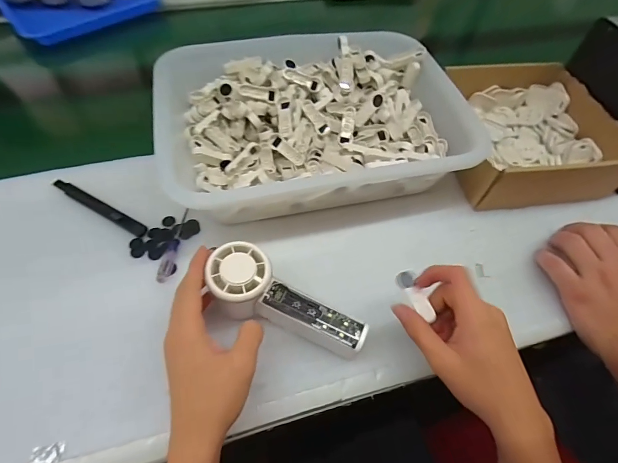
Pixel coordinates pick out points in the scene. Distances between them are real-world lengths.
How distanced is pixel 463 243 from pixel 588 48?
0.317 m

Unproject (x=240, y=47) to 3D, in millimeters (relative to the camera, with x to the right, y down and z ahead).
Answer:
(-91, -244, 476)

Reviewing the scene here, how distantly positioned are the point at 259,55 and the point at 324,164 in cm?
20.3

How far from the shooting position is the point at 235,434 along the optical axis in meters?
0.300

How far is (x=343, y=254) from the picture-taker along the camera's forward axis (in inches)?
16.22

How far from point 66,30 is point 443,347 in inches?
29.44

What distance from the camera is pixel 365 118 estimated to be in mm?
458

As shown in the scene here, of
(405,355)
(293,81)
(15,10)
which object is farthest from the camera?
(15,10)

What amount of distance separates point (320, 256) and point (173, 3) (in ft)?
1.966

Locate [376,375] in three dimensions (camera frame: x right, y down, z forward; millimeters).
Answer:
(61, 130, 325)

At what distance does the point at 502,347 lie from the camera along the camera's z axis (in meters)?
0.272

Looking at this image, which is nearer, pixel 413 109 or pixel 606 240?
pixel 606 240

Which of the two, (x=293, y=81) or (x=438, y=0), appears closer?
(x=293, y=81)

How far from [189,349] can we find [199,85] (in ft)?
1.127

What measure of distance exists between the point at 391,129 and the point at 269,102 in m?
0.158

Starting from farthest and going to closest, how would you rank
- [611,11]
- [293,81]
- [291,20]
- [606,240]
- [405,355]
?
1. [611,11]
2. [291,20]
3. [293,81]
4. [606,240]
5. [405,355]

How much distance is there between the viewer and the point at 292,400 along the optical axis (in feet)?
1.030

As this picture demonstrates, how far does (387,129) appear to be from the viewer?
44.6cm

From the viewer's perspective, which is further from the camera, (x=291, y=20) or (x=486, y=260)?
(x=291, y=20)

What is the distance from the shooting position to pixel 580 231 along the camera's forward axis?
0.380 metres

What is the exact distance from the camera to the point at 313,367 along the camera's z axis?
1.067 ft

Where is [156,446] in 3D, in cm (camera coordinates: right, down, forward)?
(-12.2, 17.3, 28.8)

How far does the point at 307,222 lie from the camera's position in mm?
436
